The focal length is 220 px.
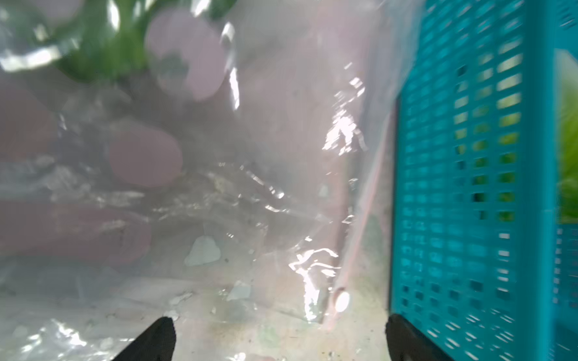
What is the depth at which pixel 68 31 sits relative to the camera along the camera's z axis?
10.6 centimetres

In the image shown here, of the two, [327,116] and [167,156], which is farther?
[327,116]

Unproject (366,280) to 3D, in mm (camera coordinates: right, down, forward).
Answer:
(70, 86, 198)

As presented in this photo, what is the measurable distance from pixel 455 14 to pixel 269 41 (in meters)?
0.13

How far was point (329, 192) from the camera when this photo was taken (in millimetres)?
182

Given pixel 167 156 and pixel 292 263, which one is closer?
pixel 167 156

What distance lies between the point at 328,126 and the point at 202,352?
0.573 feet

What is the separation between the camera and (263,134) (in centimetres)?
15.6

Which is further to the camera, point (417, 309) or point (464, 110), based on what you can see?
point (417, 309)

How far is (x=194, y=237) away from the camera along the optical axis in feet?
0.43

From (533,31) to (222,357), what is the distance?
0.793ft

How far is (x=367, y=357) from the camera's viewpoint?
19.6cm

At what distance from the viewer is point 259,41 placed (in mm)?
157

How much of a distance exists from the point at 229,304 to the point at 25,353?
0.10 meters

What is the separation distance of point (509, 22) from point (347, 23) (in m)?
0.11

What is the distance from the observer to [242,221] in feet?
0.48

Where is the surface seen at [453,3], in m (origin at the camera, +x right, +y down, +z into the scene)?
(0.114, -0.115, 0.166)

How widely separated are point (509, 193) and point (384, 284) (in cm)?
12.5

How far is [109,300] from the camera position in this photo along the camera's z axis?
0.354 feet

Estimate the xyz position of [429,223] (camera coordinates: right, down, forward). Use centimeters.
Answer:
(10.6, 3.2, 17.0)

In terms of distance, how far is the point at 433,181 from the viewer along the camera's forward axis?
0.17 m

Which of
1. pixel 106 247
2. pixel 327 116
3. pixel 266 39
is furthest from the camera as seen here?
pixel 327 116

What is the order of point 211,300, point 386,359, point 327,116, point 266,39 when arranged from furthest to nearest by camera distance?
point 386,359 > point 327,116 > point 266,39 > point 211,300
